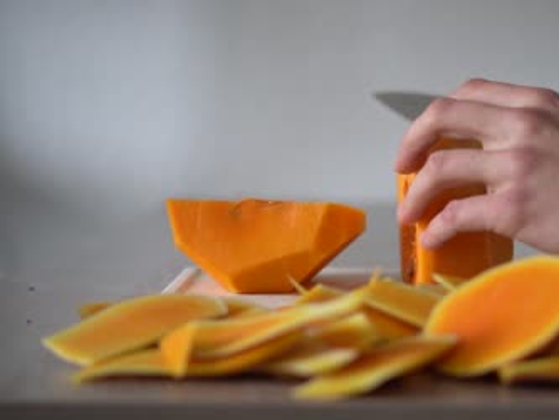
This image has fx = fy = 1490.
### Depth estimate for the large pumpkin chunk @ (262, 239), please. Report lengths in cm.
From the viewpoint of this photo, the large pumpkin chunk @ (262, 239) is 97.7 cm away.

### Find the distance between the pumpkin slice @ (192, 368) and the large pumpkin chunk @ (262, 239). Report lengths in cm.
The distance from the pumpkin slice @ (192, 368) to the large pumpkin chunk @ (262, 239) is 28.8 cm.

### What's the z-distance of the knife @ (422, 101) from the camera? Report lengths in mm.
The camera is separated from the knife @ (422, 101) by 1094 mm.

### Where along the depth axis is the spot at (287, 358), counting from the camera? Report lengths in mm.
The camera sees the spot at (287, 358) at a depth of 703 mm.

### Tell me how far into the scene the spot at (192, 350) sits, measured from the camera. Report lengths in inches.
The estimated depth of the spot at (192, 350) from the camera is 27.5 in.

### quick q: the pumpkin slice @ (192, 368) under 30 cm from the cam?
No

